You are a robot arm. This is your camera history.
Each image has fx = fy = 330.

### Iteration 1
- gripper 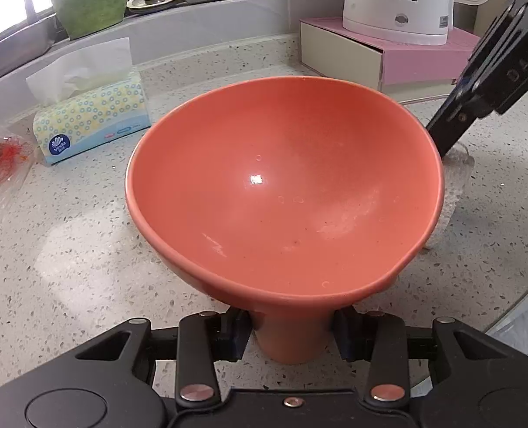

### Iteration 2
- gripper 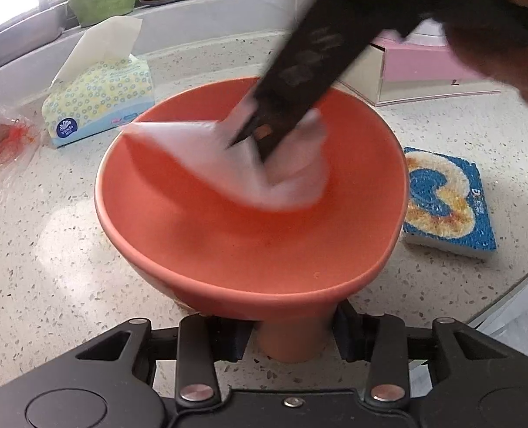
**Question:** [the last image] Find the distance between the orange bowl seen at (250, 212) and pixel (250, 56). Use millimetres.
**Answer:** Approx. 340 millimeters.

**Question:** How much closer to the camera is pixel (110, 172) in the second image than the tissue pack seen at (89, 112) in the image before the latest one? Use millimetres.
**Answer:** 169 millimeters.

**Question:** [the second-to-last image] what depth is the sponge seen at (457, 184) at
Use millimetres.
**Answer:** Approx. 169 millimeters.

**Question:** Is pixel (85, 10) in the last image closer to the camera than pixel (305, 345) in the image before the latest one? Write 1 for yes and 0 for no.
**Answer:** 0

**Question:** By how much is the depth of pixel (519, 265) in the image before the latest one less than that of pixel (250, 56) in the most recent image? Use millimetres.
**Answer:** 258 millimeters.

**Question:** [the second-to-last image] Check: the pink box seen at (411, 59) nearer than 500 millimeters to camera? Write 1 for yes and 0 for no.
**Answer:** 1

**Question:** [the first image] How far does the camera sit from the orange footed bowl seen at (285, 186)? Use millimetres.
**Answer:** Approx. 186 millimeters.

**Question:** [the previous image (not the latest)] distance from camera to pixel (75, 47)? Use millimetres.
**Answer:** Approx. 322 millimeters.

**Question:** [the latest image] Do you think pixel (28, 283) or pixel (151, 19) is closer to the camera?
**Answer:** Pixel (28, 283).

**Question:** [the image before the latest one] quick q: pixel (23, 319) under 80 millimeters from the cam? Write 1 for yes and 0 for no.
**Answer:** 0

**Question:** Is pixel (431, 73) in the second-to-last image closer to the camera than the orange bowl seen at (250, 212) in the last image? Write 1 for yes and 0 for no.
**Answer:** 0

